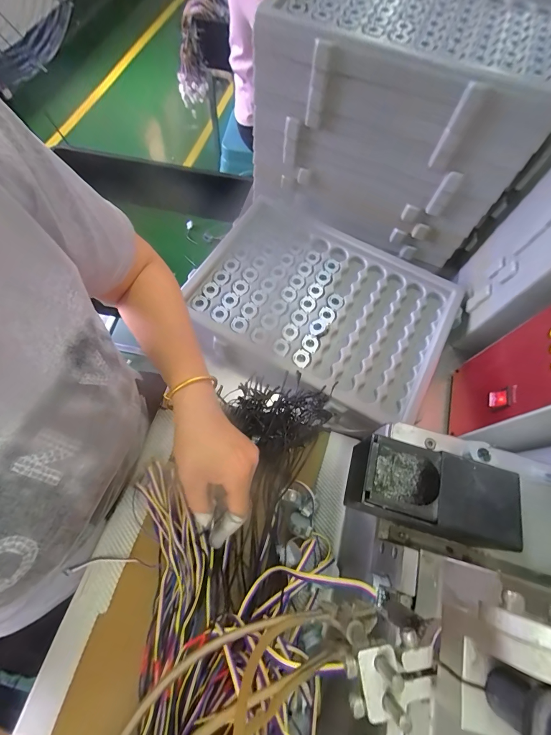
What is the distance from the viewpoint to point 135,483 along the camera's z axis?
14.58 inches

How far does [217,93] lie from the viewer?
5.374 ft

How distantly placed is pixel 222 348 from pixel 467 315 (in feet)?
1.32

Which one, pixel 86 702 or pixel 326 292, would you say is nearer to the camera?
pixel 86 702

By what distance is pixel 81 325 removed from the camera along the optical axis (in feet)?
0.71

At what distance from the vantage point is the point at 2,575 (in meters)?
0.18

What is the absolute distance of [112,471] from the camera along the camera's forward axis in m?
0.25

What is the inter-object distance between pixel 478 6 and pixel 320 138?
0.32 meters

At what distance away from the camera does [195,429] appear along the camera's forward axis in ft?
0.87

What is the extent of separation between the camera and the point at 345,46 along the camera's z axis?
39.1 centimetres

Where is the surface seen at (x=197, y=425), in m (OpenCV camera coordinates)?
(-0.066, 0.049, 0.266)

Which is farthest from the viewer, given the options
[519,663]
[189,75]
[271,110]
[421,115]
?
[189,75]

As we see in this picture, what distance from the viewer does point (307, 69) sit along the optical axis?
0.41 metres

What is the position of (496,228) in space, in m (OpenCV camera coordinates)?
(0.380, -0.240, 0.541)

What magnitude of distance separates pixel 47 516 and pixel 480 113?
61.6cm

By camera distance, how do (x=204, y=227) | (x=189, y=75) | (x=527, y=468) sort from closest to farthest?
(x=527, y=468) < (x=204, y=227) < (x=189, y=75)

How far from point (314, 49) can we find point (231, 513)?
1.765 ft

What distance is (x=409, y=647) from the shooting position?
0.13 metres

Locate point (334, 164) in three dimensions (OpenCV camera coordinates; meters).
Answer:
(0.097, -0.337, 0.520)

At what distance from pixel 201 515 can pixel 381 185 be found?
556mm

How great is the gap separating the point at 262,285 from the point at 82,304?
0.32m

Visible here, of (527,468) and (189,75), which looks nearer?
(527,468)

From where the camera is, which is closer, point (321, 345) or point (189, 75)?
point (321, 345)
